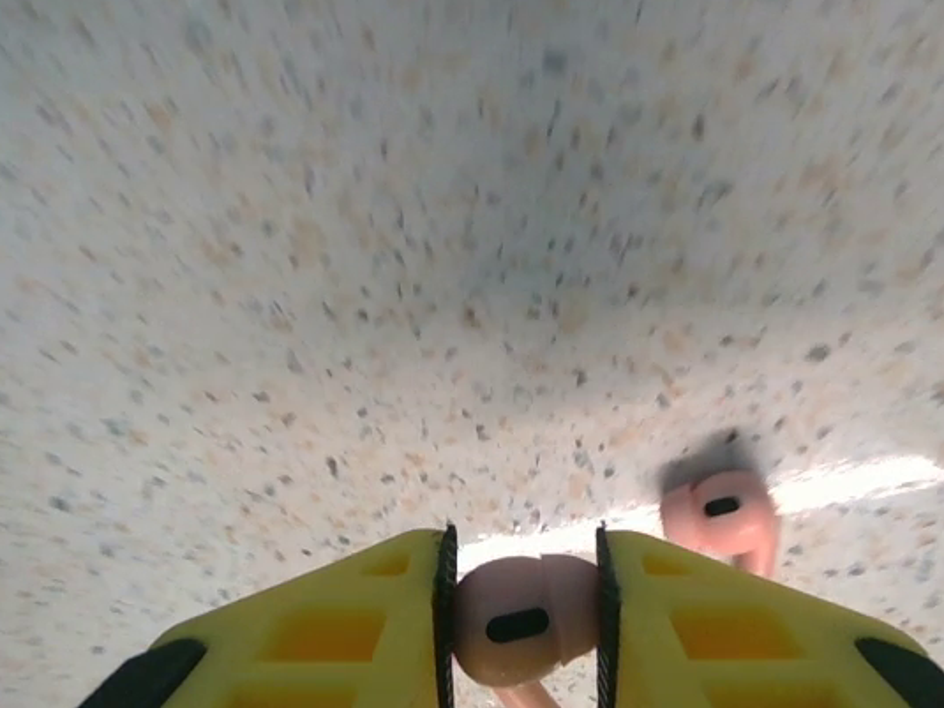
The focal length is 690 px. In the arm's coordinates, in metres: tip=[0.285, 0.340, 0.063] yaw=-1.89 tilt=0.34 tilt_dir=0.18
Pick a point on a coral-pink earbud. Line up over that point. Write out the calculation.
Coral-pink earbud: at (517, 620)
Spot straight below the gripper: (526, 569)
Gap right in the picture ≈ 0.002 m
Gap up in the picture ≈ 0.002 m
Picture right, in the arm's axes = (cos(yaw), sin(yaw)) = (cos(-1.89), sin(-1.89)) = (-0.314, -0.949)
Picture up, in the arm's axes = (-sin(yaw), cos(yaw)) = (0.949, -0.314)
Move = gap right × picture right + gap up × picture up = 0.002 × (-0.314, -0.949) + 0.002 × (0.949, -0.314) = (0.001, -0.003) m
New position = tip + move = (0.285, 0.340) + (0.001, -0.003) = (0.286, 0.337) m
Distance to move = √(0.001² + (-0.003)²) = 0.003 m
Lined up to begin with (within 0.02 m)? 0.003 < 0.02, so yes
